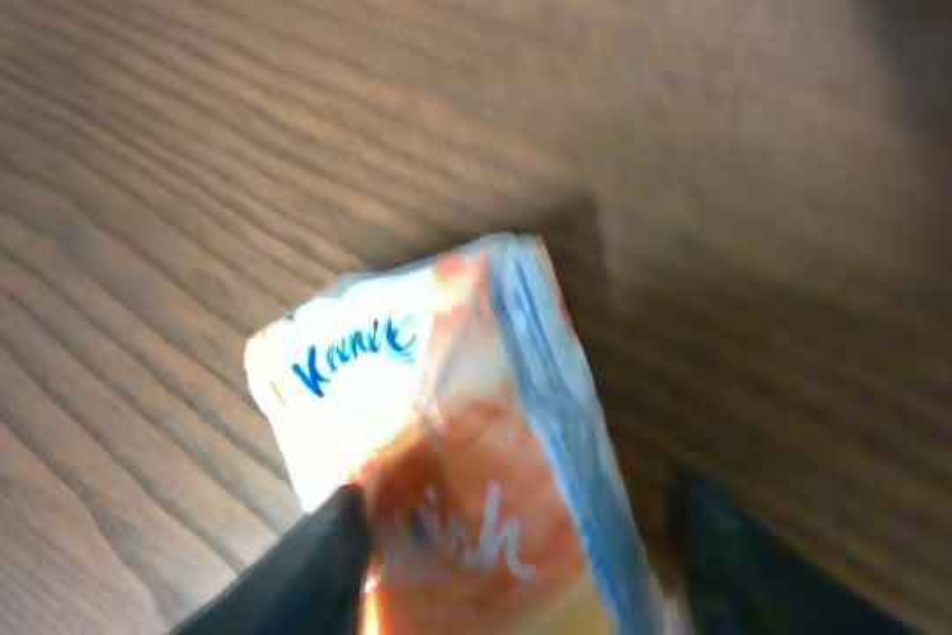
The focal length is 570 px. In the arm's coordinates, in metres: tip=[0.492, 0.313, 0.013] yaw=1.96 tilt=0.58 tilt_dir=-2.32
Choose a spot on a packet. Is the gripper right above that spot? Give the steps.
Packet: pixel (422, 406)
Spot straight below the gripper: (501, 525)
Offset right in the picture ≈ -0.008 m
Offset up in the picture ≈ 0.020 m
Picture right, in the arm's axes = (cos(yaw), sin(yaw)) = (cos(1.96), sin(1.96)) = (-0.379, 0.925)
Picture up, in the arm's axes = (-sin(yaw), cos(yaw)) = (-0.925, -0.379)
Move = offset right × picture right + offset up × picture up = -0.008 × (-0.379, 0.925) + 0.020 × (-0.925, -0.379) = (-0.015, -0.015) m
New position = tip + move = (0.492, 0.313) + (-0.015, -0.015) = (0.477, 0.298) m
Distance to move = √((-0.015)² + (-0.015)²) = 0.021 m
Lined up (within 0.02 m)? 0.021 ≥ 0.02, so no
